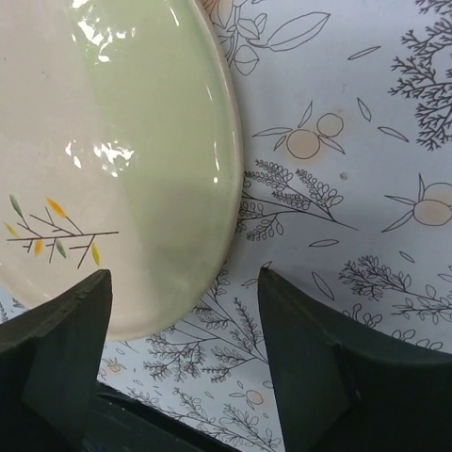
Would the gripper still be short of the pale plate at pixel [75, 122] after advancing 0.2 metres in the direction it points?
nope
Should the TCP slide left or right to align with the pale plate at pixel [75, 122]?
It's left for the pale plate at pixel [75, 122].
